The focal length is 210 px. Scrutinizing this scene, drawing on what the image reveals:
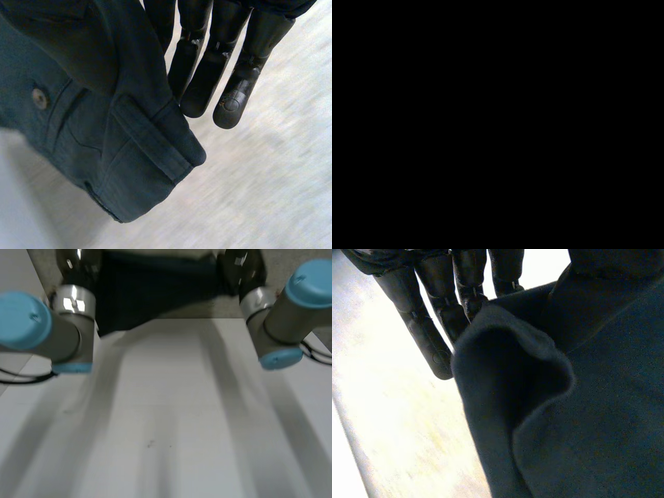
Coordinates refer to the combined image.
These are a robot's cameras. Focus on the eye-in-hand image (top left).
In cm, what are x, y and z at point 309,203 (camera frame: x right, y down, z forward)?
(33.0, 18.6, 46.1)

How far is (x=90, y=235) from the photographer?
0.476 m

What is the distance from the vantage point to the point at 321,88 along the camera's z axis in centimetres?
53.0

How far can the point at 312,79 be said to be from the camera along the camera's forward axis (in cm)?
53.8

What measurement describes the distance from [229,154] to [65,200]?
418mm

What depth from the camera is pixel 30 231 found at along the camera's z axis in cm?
44.8

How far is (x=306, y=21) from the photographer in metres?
0.584

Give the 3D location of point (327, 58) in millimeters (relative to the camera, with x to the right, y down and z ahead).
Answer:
(443, -174, 550)

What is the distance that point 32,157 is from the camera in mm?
534

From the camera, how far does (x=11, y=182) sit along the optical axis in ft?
1.624

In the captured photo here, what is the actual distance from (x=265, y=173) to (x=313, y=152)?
131mm

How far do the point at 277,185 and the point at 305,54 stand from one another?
1.203ft

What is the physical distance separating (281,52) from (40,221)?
0.764 meters

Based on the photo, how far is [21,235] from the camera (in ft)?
1.395
